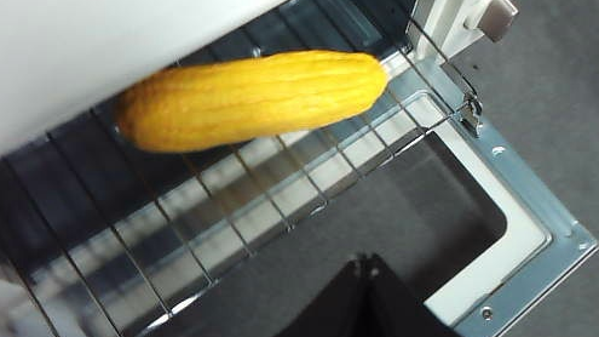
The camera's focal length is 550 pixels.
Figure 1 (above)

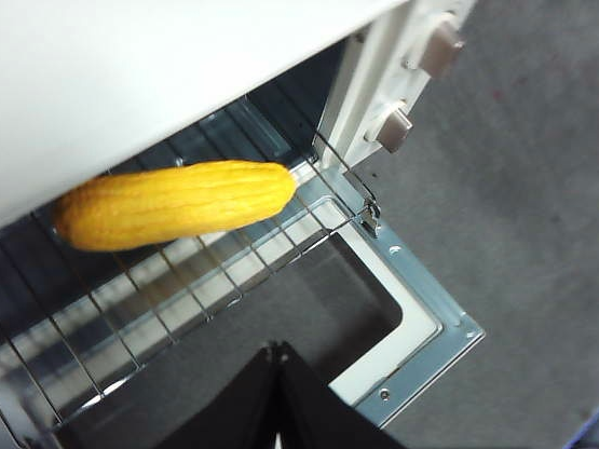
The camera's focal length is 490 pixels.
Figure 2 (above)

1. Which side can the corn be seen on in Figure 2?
left
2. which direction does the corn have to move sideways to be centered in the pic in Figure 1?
right
